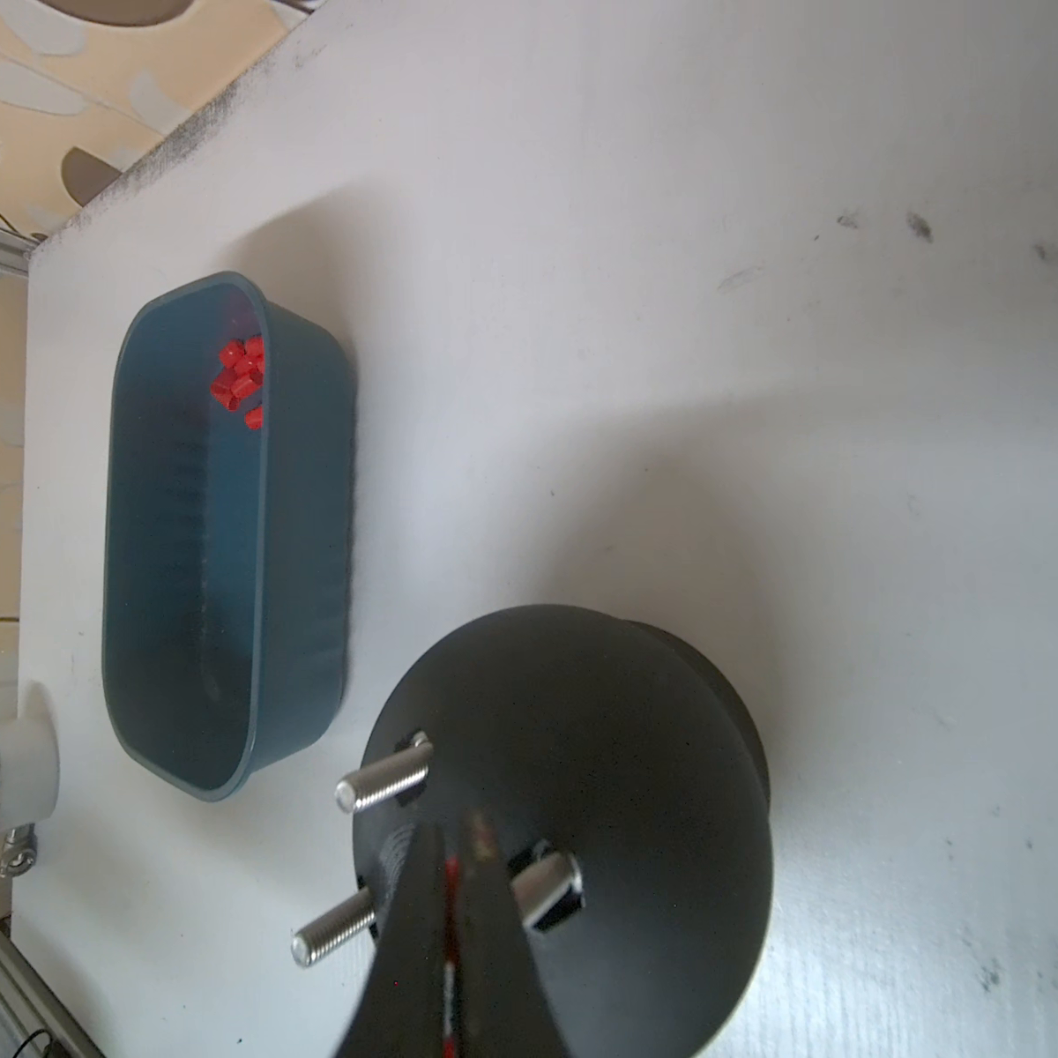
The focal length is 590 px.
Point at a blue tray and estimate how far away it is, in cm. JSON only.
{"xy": [230, 501], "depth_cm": 40.4}
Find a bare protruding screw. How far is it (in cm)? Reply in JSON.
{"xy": [395, 773], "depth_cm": 14.2}
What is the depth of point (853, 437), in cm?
18.9
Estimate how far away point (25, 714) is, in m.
0.642
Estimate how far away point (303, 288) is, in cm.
36.6
